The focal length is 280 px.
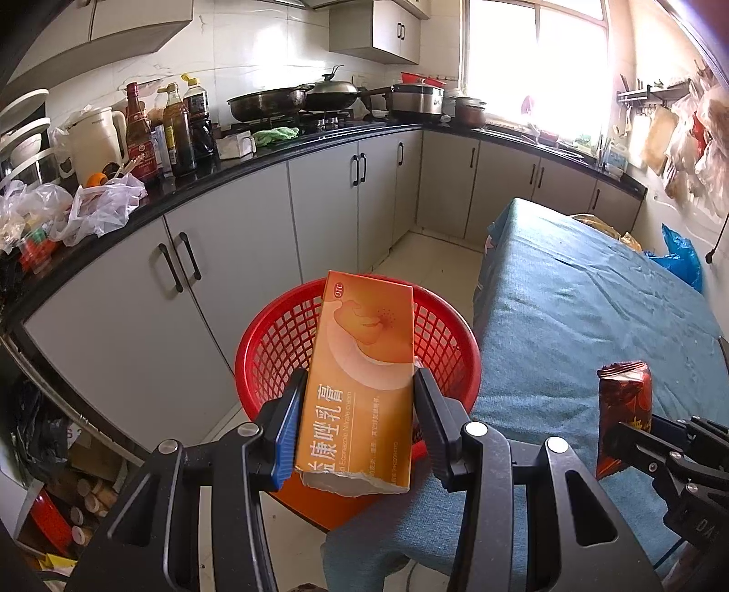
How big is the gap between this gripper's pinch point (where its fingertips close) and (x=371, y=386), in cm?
2.1

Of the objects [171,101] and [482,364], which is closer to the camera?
[482,364]

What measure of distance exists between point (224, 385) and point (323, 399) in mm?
848

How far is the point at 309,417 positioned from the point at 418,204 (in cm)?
187.3

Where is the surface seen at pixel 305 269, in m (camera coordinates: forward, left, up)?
(0.989, 0.206, 0.121)

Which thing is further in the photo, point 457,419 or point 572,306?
point 572,306

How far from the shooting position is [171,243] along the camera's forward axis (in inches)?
19.51

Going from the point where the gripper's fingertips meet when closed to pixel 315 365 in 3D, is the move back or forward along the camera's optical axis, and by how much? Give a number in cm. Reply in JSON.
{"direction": "back", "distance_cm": 2.1}

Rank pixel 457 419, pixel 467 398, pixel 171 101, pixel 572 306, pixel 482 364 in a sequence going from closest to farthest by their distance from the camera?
pixel 457 419
pixel 467 398
pixel 482 364
pixel 572 306
pixel 171 101

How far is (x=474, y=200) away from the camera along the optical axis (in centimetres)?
155.4

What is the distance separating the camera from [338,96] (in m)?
1.002

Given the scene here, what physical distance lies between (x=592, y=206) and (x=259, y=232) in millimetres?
1701

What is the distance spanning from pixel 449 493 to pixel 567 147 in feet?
7.249

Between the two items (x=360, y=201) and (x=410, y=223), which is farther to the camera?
(x=410, y=223)

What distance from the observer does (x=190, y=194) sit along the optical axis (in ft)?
1.600

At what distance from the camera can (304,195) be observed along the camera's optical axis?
828 mm

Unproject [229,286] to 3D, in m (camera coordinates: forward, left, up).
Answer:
(0.700, 0.359, 0.045)

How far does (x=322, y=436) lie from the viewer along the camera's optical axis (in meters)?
0.092

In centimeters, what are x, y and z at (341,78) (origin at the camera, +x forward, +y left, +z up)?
(138.3, 13.2, 146.1)

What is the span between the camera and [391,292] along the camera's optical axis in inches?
5.64

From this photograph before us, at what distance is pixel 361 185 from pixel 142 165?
846 mm

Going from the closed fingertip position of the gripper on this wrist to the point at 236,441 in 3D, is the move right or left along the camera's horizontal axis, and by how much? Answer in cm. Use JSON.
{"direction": "left", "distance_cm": 3.8}

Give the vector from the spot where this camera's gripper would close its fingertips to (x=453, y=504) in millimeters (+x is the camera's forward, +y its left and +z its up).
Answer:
(5, -58, -92)

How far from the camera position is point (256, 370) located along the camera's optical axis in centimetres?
23.1

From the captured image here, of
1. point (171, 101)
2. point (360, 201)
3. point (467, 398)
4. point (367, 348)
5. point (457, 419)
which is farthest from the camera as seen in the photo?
point (360, 201)

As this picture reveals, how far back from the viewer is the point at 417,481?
0.154m

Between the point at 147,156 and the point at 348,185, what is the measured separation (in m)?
0.740
